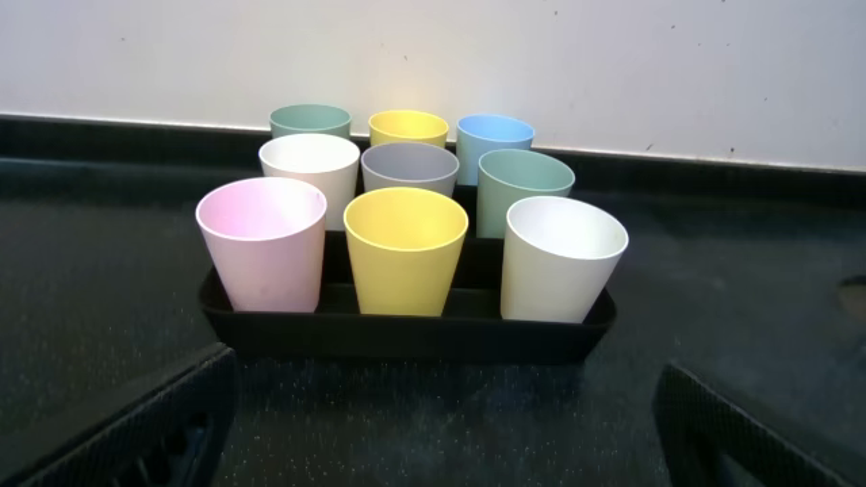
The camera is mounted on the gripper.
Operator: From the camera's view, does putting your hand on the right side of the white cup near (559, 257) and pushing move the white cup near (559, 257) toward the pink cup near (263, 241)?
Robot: Yes
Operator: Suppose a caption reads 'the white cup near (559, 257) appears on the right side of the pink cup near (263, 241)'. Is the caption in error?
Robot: No
